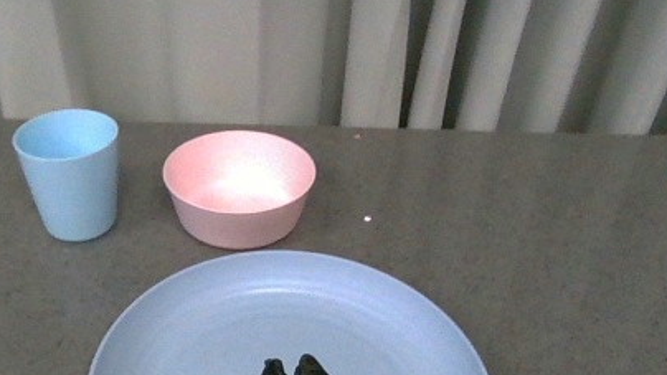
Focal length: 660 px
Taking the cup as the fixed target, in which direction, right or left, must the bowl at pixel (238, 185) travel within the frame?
left
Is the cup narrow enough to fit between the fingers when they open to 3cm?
no
